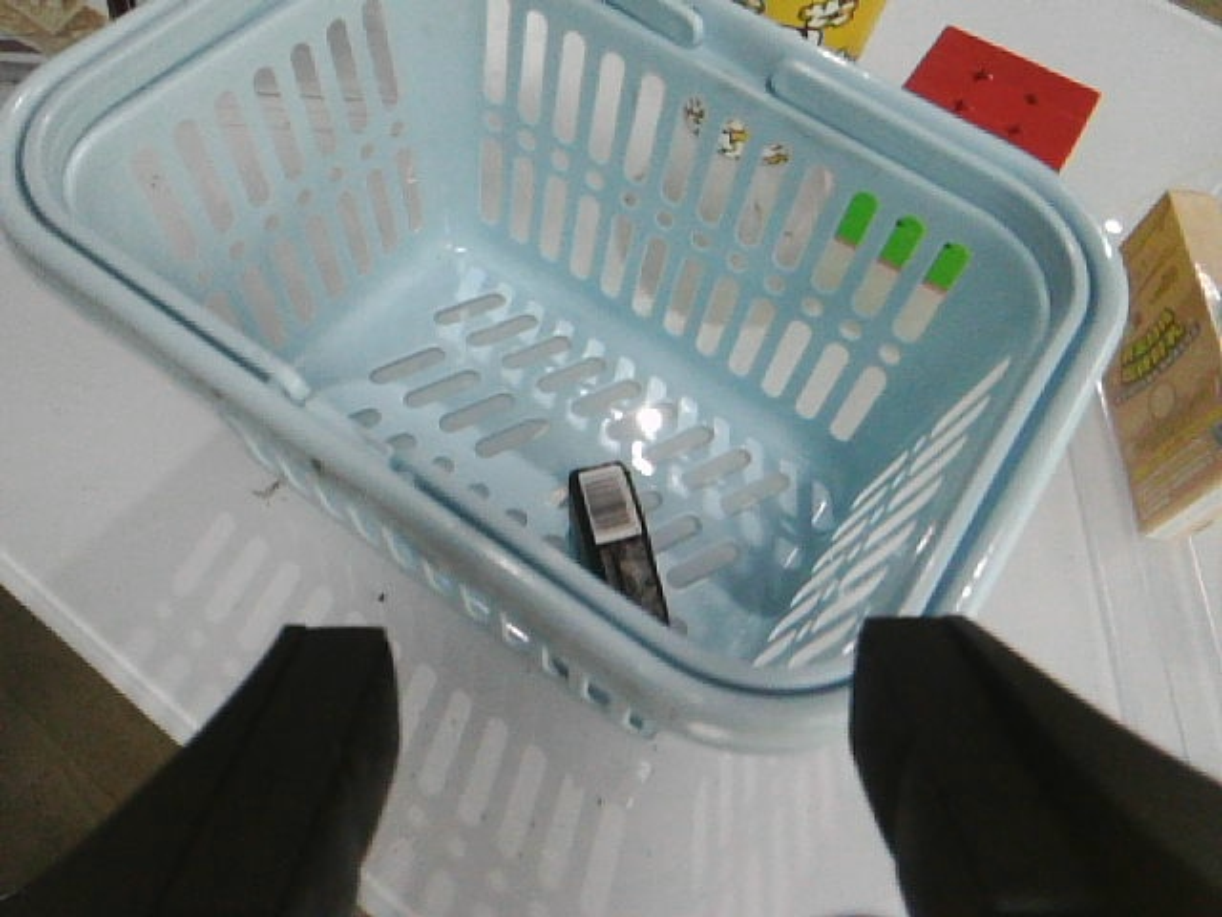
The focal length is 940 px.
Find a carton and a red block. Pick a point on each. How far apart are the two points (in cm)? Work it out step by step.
Carton: at (1175, 365), depth ≈ 44.7 cm
Red block: at (1003, 92), depth ≈ 48.4 cm
Offset across the image ≈ 15.6 cm
Depth offset = 48.4 - 44.7 = 3.7 cm
Straight-line distance = √(offset across the image² + depth offset²) = √(15.6² + 3.7²) = 16.0 cm
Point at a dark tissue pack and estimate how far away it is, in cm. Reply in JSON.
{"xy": [621, 541], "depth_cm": 36.8}
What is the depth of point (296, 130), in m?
0.374
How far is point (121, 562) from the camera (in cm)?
40.6
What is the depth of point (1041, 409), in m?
0.269
